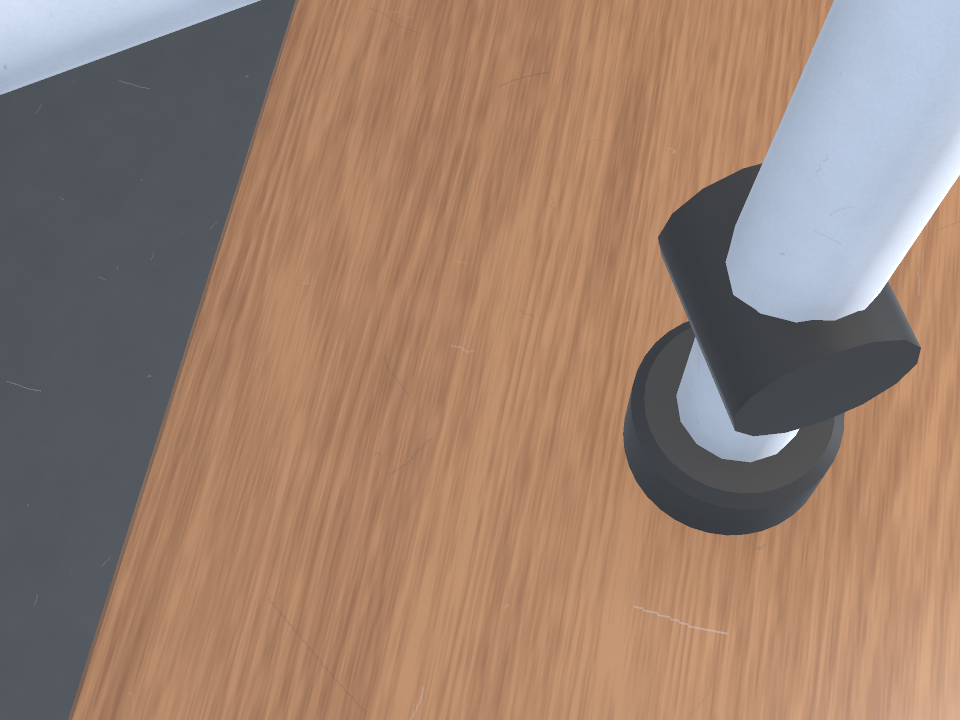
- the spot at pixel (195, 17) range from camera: 227 millimeters
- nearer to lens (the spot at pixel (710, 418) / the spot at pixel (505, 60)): The spot at pixel (710, 418)
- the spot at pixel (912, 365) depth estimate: 370 millimeters
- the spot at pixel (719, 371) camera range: 366 millimeters
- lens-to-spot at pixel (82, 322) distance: 1474 millimeters
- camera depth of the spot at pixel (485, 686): 441 millimeters
